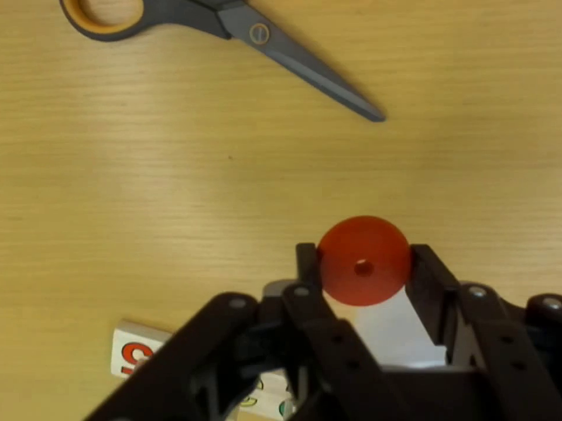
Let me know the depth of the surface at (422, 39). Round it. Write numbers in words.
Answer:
twenty-two centimetres
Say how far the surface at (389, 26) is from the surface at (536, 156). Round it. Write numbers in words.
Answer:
eleven centimetres
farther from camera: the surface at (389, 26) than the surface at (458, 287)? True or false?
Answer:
true
